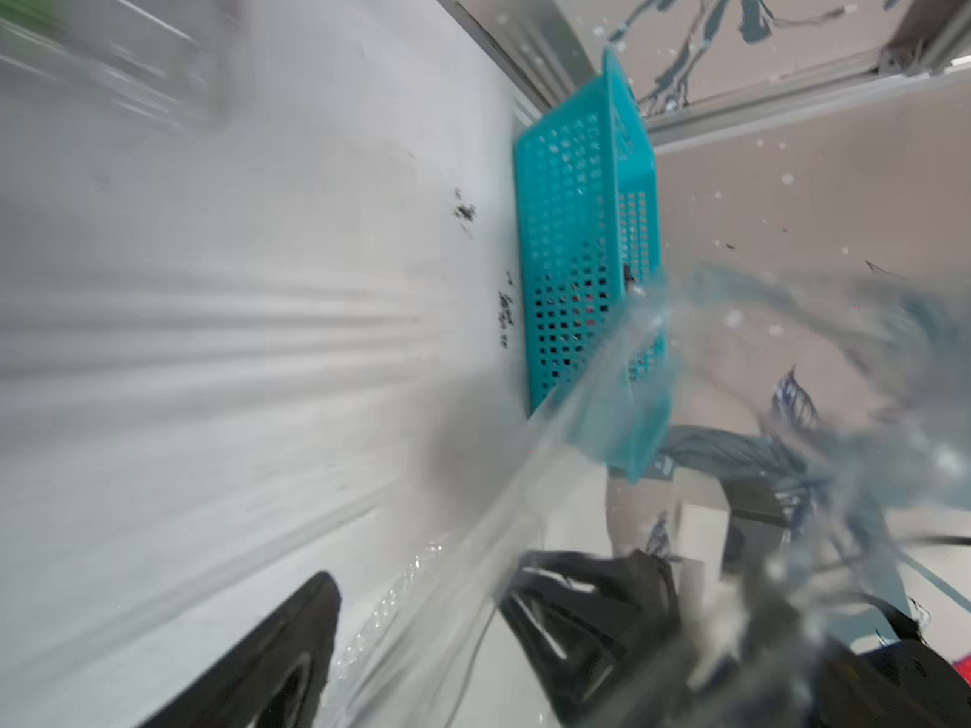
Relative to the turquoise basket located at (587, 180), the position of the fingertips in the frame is lower.
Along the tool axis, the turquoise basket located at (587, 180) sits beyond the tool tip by 31 centimeters.
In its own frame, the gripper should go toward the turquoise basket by 4 centimeters to the right and 6 centimeters up.
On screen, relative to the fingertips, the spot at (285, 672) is lower.
